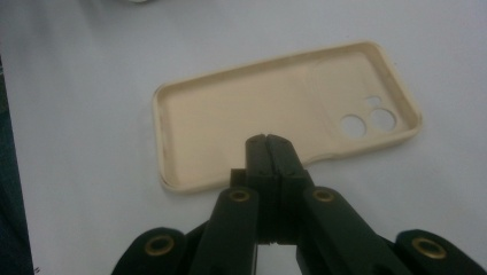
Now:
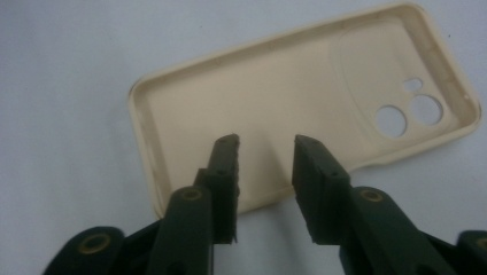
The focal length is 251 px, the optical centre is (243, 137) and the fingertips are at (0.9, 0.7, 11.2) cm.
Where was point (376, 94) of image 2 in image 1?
[342, 108]
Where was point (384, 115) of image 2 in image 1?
[347, 121]
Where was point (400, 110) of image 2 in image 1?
[361, 119]
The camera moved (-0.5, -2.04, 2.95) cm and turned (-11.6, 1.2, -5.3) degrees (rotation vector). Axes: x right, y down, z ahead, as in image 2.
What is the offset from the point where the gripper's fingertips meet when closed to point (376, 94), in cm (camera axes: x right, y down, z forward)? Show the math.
In image 1: (342, 108)
Lens distortion: small
With the camera's turn undone = (342, 108) rotated by (11.6, -1.2, 5.3) degrees = (345, 65)
Parallax in x = 345 - 376 = -31 px
Pixels from centre = 345 - 243 = 102 px
Depth = (focal length × move right - pixels from centre × move ahead) / parallax = (251 × (-0.5) - 102 × 2.95) / (-31) = (-125.5 - 300.9) / (-31) = -426.4 / (-31) = 13.8 cm
Right of the camera = (x - centre x) × depth / focal length = (376 - 243) × 13.8 / 251 = 7.3 cm
Down from the camera = (y - centre y) × depth / focal length = (94 - 137) × 13.8 / 251 = -2.4 cm
From the fingertips = (right, down, depth) - fingertips = (7.3, -2.4, 13.8) - (0.9, 0.7, 11.2) = (6.4, -3.1, 2.6) cm
Is that point where the fingertips would close? no
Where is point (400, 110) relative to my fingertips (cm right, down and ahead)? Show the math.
In image 1: (361, 119)
Lens distortion: small
With the camera's turn undone = (361, 119) rotated by (11.6, -1.2, 5.3) degrees = (362, 78)
Parallax in x = 362 - 400 = -38 px
Pixels from centre = 362 - 243 = 119 px
Depth = (focal length × move right - pixels from centre × move ahead) / parallax = (251 × (-0.5) - 119 × 2.95) / (-38) = (-125.5 - 351.05) / (-38) = -476.55 / (-38) = 12.5 cm
Right of the camera = (x - centre x) × depth / focal length = (400 - 243) × 12.5 / 251 = 7.8 cm
Down from the camera = (y - centre y) × depth / focal length = (110 - 137) × 12.5 / 251 = -1.3 cm
From the fingertips = (right, down, depth) - fingertips = (7.8, -1.3, 12.5) - (0.9, 0.7, 11.2) = (6.9, -2.0, 1.3) cm
Is that point where the fingertips would close? no
